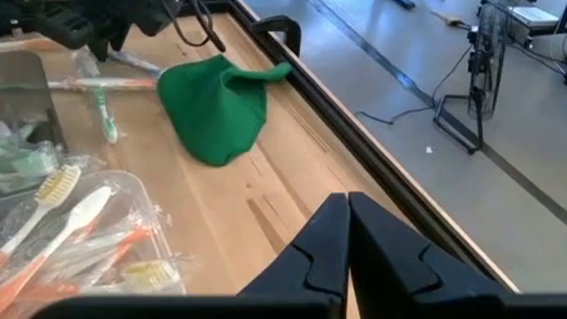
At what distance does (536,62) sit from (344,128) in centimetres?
286.3

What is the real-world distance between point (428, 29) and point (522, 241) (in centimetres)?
188.1

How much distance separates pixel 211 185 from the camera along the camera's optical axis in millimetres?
420

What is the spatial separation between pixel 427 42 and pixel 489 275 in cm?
268.0

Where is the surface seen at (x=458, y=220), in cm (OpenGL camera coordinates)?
(69.5, -24.1, -157.8)

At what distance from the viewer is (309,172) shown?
0.45 meters

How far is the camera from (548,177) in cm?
181.8

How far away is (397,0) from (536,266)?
247.5 cm

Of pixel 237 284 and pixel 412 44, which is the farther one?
pixel 412 44

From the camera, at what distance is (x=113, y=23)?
0.47 meters

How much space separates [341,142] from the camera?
1.599 feet

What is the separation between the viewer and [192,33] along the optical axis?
2.107 feet

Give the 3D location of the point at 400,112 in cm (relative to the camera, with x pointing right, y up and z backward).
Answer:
(61.4, 24.6, -207.6)

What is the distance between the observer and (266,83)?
0.56 m

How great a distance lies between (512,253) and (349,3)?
7.496ft

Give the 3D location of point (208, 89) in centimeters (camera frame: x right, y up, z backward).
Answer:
(-8.4, 8.0, -46.7)

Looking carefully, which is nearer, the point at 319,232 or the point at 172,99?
the point at 319,232

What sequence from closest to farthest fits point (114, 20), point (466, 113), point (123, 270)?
point (123, 270)
point (114, 20)
point (466, 113)

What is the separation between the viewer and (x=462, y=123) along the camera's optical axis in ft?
6.59

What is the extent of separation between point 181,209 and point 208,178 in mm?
45

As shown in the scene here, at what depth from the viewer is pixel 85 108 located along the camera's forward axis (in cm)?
48.5

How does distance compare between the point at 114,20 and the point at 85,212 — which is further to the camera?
the point at 114,20

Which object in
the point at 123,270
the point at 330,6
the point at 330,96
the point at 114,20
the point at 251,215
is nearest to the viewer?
the point at 123,270
